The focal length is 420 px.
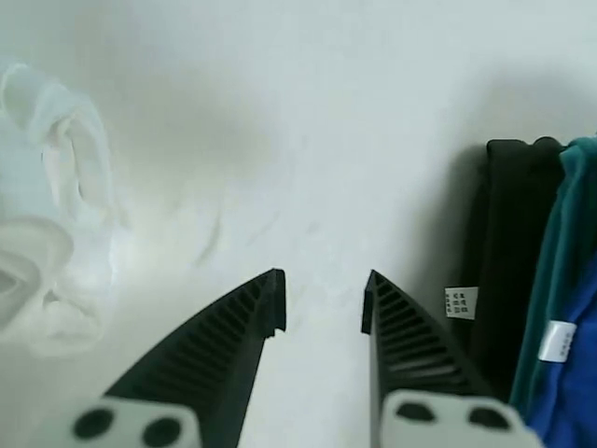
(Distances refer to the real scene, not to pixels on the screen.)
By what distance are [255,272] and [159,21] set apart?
0.384ft

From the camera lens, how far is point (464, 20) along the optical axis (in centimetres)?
19.6

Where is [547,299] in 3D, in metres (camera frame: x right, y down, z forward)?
(0.092, 0.029, 0.163)

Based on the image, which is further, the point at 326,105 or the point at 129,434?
the point at 326,105

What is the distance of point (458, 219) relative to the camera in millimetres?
201

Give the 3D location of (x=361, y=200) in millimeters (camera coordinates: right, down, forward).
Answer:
(25, -11, 196)

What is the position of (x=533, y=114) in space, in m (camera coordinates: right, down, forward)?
(0.108, -0.053, 0.203)

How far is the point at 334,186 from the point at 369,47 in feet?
0.214

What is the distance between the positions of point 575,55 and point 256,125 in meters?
0.157

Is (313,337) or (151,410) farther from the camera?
(313,337)

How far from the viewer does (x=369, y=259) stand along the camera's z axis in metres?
0.198

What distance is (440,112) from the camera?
19.8cm

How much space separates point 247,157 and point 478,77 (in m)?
0.115

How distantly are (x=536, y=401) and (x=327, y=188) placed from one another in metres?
0.115

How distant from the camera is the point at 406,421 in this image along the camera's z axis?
72 mm

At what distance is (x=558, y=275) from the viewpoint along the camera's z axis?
0.155 metres

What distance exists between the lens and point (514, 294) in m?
0.175

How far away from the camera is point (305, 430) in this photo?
0.656ft

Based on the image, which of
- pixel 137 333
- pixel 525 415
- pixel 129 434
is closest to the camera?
pixel 129 434

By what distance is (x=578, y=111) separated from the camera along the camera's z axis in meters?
0.205

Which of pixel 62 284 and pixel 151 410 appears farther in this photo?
pixel 62 284

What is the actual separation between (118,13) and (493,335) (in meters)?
0.210

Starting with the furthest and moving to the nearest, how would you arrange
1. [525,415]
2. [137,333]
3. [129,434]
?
[137,333] → [525,415] → [129,434]
